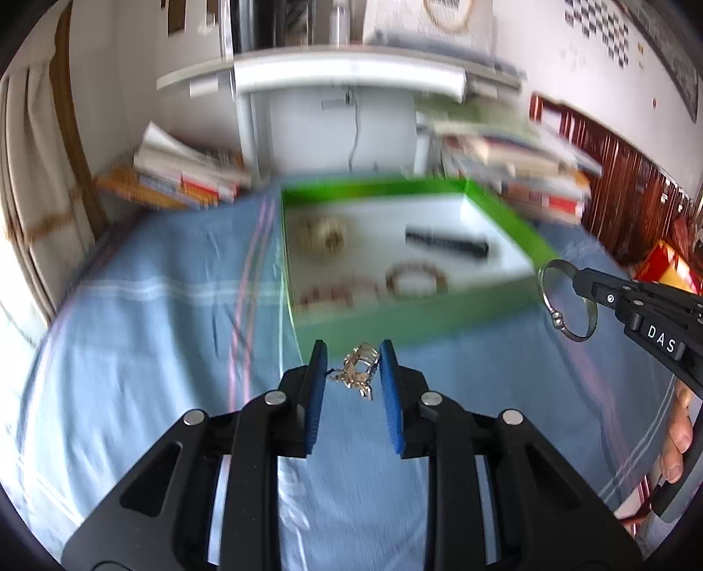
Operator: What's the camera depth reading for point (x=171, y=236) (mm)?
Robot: Depth: 362 millimetres.
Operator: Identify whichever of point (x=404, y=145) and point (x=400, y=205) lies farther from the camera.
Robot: Probably point (x=404, y=145).
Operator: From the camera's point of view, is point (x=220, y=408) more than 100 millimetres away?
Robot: Yes.
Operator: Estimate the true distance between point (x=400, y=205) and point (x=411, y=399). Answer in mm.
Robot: Approximately 329 millimetres.
